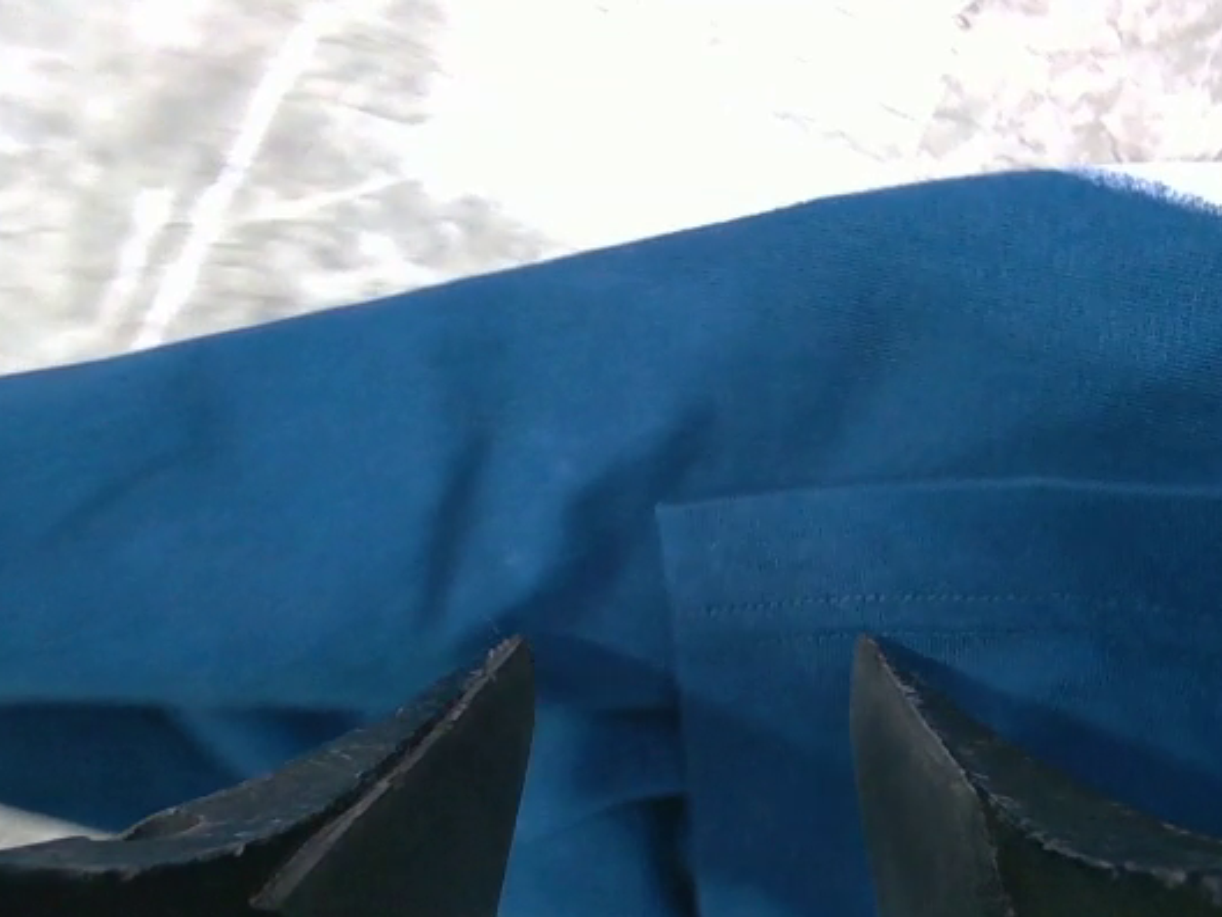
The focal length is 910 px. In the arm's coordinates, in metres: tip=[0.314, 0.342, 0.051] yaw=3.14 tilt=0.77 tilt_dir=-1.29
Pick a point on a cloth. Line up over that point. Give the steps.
Cloth: at (1088, 438)
Spot straight below the gripper: (694, 658)
Gap right in the picture ≈ 0.061 m
Gap up in the picture ≈ 0.036 m
Picture right, in the arm's axes = (cos(yaw), sin(yaw)) = (cos(3.14), sin(3.14)) = (-1.000, 0.002)
Picture up, in the arm's axes = (-sin(yaw), cos(yaw)) = (-0.002, -1.000)
Move = gap right × picture right + gap up × picture up = 0.061 × (-1.000, 0.002) + 0.036 × (-0.002, -1.000) = (-0.061, -0.036) m
Goal = tip + move = (0.314, 0.342) + (-0.061, -0.036) = (0.253, 0.306) m
Distance to move = √((-0.061)² + (-0.036)²) = 0.071 m
Lined up before the move (within 0.02 m)? 0.071 ≥ 0.02, so no
